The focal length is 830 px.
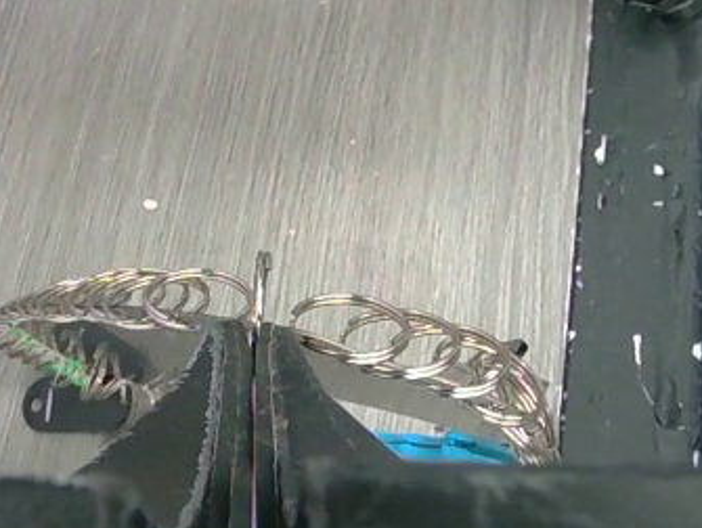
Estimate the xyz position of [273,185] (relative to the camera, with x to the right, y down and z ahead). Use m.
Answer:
(-0.035, -0.035, 0.365)

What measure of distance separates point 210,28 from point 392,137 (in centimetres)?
10.1

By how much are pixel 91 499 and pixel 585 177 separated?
0.380m

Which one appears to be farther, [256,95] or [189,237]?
[256,95]

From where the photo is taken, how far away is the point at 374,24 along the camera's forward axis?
1.304ft

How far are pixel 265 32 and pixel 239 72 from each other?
25mm

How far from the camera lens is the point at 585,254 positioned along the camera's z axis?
1.243ft

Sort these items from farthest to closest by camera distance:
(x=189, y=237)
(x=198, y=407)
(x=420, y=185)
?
(x=420, y=185)
(x=189, y=237)
(x=198, y=407)

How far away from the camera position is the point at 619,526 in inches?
1.37

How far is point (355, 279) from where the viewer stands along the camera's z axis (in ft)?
1.174

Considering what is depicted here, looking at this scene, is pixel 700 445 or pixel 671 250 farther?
pixel 671 250

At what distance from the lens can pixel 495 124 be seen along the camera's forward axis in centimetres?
39.2

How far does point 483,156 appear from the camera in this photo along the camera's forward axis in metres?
0.386

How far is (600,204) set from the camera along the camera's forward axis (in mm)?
388

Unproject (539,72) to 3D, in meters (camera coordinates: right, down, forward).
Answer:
(0.090, -0.093, 0.405)

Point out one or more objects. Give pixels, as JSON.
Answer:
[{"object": "green-tagged key", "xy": [68, 359]}]

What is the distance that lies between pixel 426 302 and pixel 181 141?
13.0cm

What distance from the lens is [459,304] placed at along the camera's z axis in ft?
1.189
